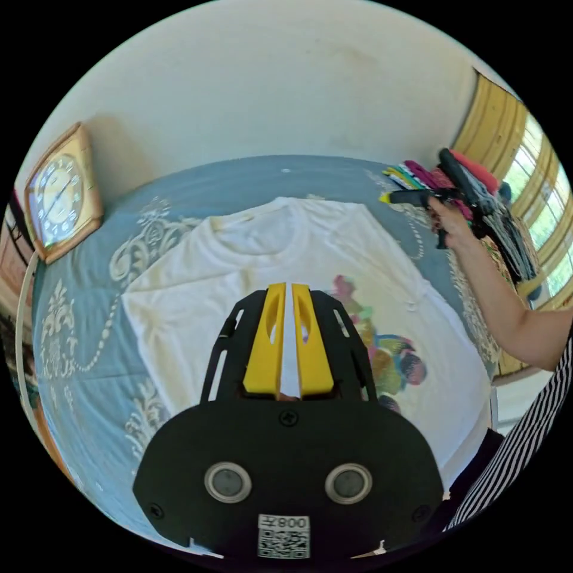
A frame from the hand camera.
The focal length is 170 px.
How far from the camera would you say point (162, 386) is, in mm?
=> About 171 mm
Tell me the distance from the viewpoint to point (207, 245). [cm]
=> About 28 cm
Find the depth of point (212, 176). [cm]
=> About 40 cm
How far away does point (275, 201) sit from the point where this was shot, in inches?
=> About 14 in
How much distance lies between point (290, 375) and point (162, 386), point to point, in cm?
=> About 19 cm
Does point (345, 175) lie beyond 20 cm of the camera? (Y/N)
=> Y
